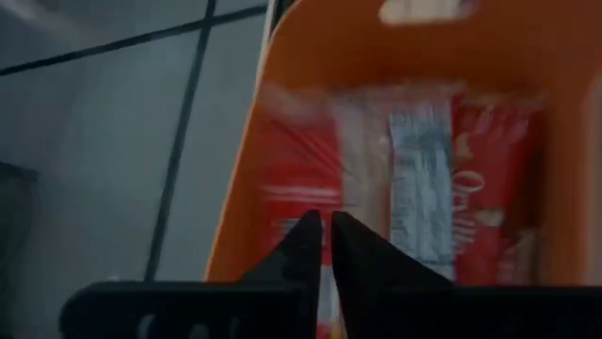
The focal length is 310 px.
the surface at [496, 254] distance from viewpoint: 17 cm
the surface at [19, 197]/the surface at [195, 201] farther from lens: the surface at [19, 197]
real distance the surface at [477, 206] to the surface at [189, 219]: 143 cm
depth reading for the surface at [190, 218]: 144 cm
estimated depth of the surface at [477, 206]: 18 cm
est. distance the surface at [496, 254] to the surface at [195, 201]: 144 cm
